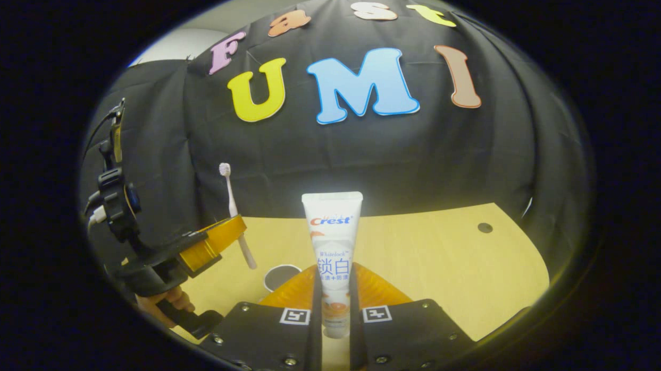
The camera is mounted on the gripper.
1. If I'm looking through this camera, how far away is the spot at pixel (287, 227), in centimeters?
61.6 cm
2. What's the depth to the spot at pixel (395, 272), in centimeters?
33.3 cm
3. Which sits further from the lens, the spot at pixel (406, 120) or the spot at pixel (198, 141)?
the spot at pixel (198, 141)
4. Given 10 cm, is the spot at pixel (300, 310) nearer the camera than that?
yes
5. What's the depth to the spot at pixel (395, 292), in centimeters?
8.1 cm
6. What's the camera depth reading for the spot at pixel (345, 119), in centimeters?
55.9 cm
